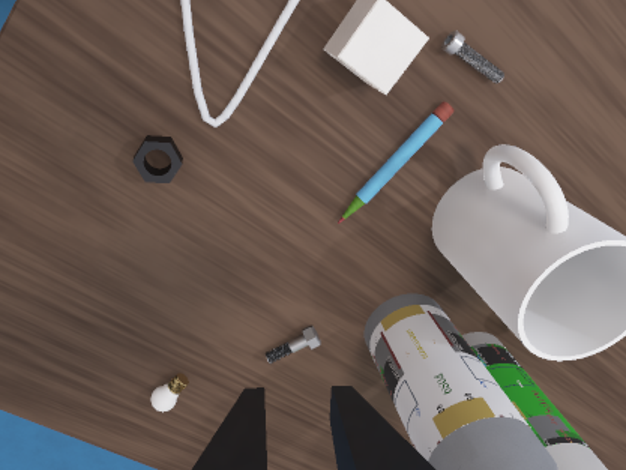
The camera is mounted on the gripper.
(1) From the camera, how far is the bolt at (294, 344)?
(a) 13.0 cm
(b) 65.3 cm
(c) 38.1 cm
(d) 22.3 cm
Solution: c
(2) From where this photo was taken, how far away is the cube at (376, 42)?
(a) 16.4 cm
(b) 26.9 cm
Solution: b
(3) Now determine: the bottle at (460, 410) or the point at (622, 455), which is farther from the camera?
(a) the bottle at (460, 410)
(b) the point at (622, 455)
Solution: b
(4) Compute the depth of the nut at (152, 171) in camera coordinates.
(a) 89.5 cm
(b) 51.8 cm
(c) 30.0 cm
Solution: c
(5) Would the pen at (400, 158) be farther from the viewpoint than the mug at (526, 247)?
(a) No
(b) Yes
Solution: b
